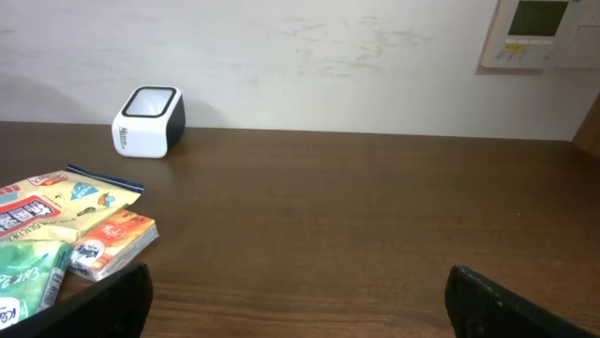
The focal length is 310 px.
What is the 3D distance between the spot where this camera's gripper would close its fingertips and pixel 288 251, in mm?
246

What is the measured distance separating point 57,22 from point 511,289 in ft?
2.566

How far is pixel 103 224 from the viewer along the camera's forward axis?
319mm

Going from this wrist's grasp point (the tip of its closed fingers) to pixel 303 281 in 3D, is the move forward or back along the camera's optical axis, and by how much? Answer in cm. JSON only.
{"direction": "forward", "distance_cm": 20.4}

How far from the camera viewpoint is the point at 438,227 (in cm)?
37.6

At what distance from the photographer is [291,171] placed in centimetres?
48.4

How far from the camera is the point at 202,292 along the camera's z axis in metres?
0.284

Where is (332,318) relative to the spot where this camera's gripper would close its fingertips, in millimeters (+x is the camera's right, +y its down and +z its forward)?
(31, 97, 170)

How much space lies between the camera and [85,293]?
7.1 cm

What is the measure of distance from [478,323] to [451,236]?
321 millimetres

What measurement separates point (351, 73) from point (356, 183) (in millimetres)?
232

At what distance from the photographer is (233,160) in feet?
1.681

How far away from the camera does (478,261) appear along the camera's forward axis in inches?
12.99

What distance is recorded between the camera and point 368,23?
1.740 ft

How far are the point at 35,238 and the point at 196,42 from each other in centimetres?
39.7

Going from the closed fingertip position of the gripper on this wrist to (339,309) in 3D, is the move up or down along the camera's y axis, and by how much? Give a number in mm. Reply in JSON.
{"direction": "down", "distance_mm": 93}

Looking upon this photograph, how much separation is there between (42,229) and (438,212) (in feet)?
1.499

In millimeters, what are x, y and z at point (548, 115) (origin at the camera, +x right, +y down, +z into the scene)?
(509, -105, 610)

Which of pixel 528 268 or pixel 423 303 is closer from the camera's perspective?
pixel 423 303

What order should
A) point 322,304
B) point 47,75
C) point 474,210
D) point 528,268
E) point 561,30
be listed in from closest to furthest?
point 322,304 → point 528,268 → point 474,210 → point 561,30 → point 47,75

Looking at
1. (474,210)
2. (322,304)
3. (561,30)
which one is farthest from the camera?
(561,30)

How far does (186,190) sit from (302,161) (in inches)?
7.58

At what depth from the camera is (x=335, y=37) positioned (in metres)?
0.542

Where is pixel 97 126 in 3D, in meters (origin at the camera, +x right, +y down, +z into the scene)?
(-0.409, -0.085, 0.619)

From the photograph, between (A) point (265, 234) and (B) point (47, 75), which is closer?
(A) point (265, 234)

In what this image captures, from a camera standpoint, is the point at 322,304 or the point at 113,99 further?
the point at 113,99

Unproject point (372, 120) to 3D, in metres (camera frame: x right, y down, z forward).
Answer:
(0.154, -0.096, 0.621)
